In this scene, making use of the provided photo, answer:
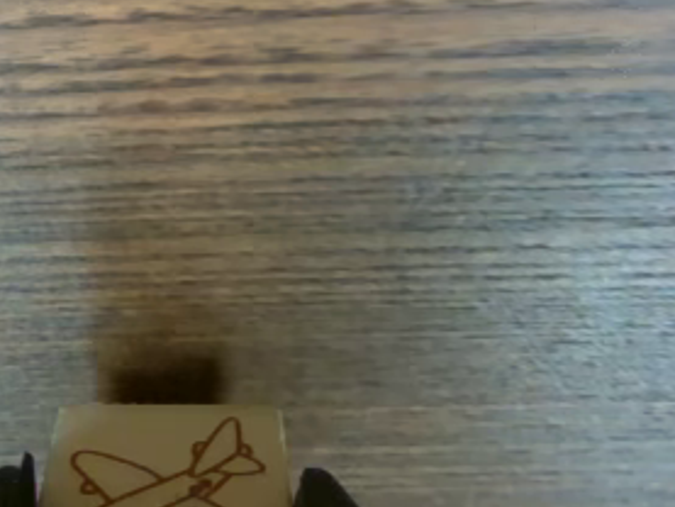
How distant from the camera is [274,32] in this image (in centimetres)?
9.0

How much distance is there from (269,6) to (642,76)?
0.148 feet

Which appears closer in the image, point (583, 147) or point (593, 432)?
point (583, 147)

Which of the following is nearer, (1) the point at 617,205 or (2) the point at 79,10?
(2) the point at 79,10

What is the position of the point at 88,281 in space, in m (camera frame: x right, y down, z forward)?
(-0.034, 0.004, 0.104)

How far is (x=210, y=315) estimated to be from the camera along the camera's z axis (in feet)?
0.363

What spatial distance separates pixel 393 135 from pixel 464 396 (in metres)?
0.046

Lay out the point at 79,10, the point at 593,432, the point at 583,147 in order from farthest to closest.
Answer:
1. the point at 593,432
2. the point at 583,147
3. the point at 79,10

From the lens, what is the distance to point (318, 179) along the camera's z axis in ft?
0.334

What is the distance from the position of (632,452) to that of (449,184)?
0.199 ft

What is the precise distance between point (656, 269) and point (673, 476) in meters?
0.043

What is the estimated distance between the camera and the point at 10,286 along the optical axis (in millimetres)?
103

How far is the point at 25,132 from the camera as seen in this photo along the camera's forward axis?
9.1 cm

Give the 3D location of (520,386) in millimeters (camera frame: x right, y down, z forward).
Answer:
(26, 20, 127)

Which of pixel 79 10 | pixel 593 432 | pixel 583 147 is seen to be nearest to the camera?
pixel 79 10

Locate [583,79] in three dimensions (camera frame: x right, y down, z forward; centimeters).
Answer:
(2.8, -2.1, 10.0)

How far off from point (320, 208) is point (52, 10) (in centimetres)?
4.2

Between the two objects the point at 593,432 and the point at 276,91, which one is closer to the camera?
the point at 276,91

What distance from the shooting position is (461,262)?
0.369ft

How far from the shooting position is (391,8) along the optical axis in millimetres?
91

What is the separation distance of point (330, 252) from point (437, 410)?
3.4cm

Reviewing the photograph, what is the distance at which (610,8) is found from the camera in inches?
3.79

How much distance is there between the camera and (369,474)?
133mm
